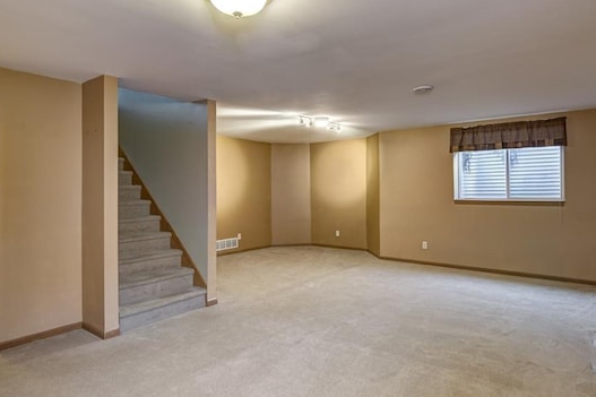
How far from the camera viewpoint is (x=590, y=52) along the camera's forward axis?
2.81 m

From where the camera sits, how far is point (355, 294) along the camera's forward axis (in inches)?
181

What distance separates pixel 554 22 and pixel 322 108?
274cm

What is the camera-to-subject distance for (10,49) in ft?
8.65

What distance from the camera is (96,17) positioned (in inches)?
84.1

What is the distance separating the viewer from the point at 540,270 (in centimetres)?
523

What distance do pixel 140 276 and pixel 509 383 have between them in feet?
11.6

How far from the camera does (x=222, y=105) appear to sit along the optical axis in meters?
4.54

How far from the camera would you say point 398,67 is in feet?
10.1

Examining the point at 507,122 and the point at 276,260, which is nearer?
the point at 507,122

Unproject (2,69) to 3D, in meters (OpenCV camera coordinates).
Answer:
(-2.42, -1.06, 3.05)

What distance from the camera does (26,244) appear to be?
10.6 feet

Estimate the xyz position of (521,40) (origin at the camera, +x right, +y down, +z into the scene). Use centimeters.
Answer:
(153, -108, 254)

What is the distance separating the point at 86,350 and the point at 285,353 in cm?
161

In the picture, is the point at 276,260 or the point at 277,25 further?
the point at 276,260

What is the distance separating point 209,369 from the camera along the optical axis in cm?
276

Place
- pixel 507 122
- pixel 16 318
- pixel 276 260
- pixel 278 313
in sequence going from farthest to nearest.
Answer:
1. pixel 276 260
2. pixel 507 122
3. pixel 278 313
4. pixel 16 318

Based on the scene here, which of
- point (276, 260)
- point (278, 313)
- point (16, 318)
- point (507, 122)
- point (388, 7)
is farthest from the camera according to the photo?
point (276, 260)

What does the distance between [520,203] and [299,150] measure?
4.43 m

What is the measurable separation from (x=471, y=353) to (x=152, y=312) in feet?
9.42

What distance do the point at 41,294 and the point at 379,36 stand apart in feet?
11.4

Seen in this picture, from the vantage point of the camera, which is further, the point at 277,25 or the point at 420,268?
the point at 420,268

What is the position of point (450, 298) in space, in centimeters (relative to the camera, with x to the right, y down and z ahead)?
(176, 114, 443)
